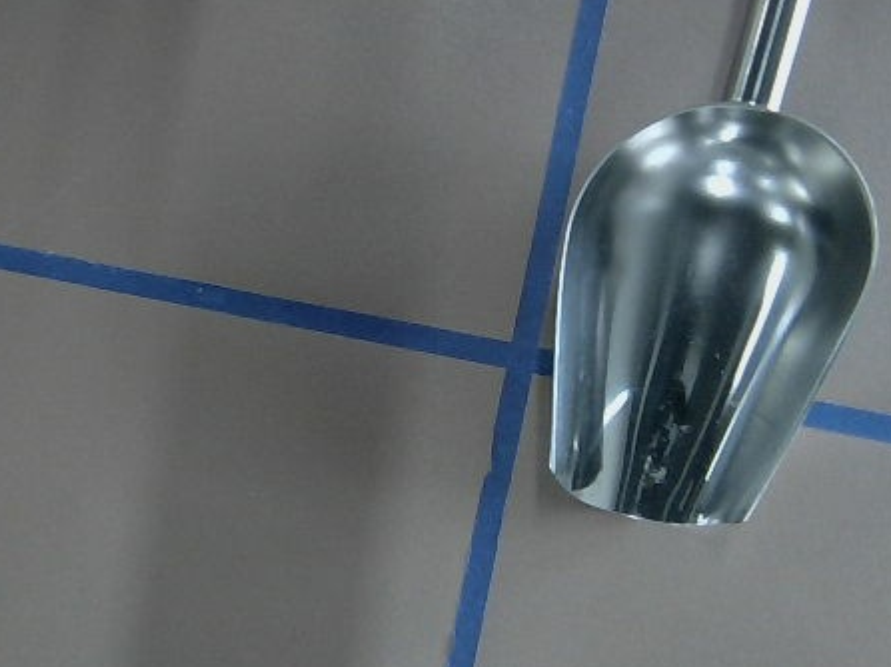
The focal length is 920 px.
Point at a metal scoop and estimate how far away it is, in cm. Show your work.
Position in the image: (710, 314)
Edges: (637, 133), (873, 231)
Size in pixels = sqrt((873 - 637)^2 + (231 - 133)^2) = 256 px
True size ≈ 8.0 cm
Distance from the camera = focal length * true size / size in pixels = 920 * 8.0 / 256 = 28.8 cm
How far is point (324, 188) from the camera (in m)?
0.356
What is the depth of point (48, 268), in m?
0.366
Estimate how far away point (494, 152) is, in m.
0.350
